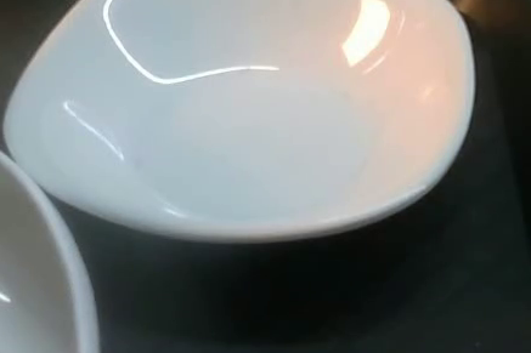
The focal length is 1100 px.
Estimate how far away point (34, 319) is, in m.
0.26
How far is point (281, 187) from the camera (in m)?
0.30
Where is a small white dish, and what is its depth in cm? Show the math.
Location: (239, 107)
Edge pixels: (21, 79), (468, 124)
Size in pixels = √((468 - 21)² + (124 - 79)²) = 449 px
True size ≈ 12.3 cm
Distance from the camera = focal length × true size / size in pixels = 1100 × 12.3 / 449 = 30.1 cm
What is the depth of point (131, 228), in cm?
28.9
